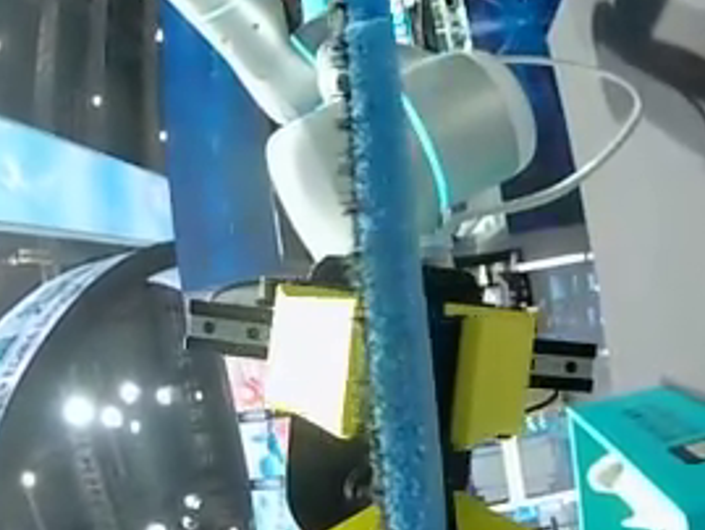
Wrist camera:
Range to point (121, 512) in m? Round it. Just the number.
5.5
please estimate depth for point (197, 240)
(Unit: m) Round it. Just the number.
2.5
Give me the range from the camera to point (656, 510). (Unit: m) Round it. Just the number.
0.4
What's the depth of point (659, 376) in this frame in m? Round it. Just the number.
0.6
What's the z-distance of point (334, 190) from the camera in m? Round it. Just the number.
0.3
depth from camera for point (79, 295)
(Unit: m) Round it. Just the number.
5.2
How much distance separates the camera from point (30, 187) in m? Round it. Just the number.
4.7
